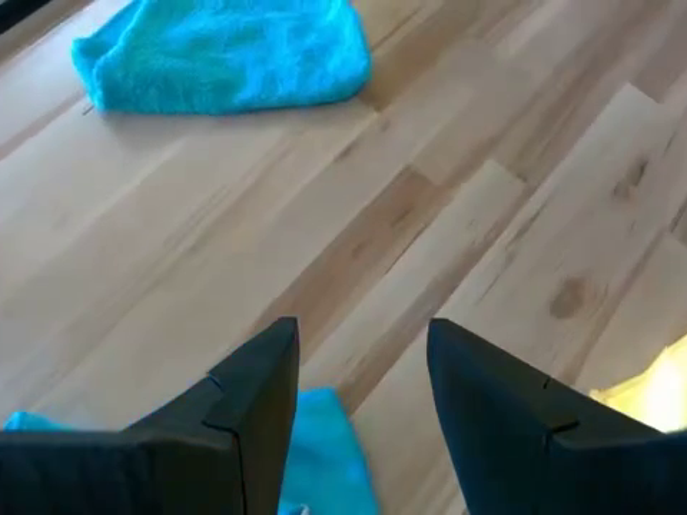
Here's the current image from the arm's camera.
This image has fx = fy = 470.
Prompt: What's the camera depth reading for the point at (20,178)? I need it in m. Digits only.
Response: 0.326

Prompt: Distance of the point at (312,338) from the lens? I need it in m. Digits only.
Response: 0.308

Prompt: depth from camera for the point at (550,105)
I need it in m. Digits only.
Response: 0.387

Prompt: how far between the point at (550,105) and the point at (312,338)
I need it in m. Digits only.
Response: 0.273

